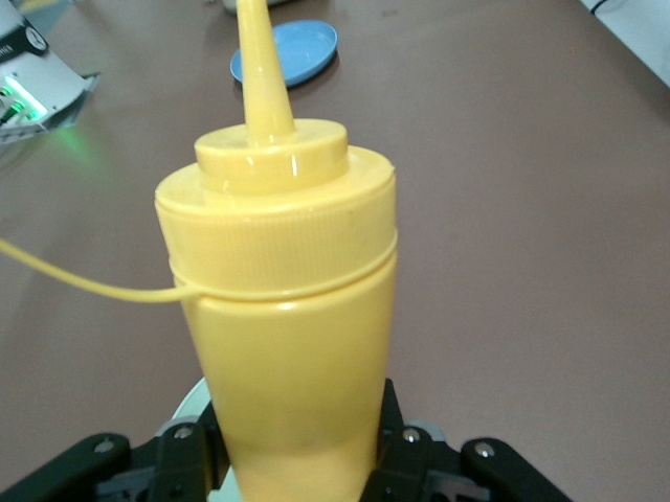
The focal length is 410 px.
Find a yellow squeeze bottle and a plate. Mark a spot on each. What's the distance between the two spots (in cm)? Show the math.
Yellow squeeze bottle: at (277, 225), depth ~ 8.1 cm
Plate: at (306, 42), depth ~ 72.8 cm
Difference across the image ~ 37.8 cm
Depth difference = 72.8 - 8.1 = 64.7 cm
Total distance = sqrt(difference across the image**2 + depth difference**2) = sqrt(37.8**2 + 64.7**2) = 74.9 cm
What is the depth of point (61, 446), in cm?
39.6
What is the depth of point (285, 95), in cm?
9.4
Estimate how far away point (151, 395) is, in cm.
40.7
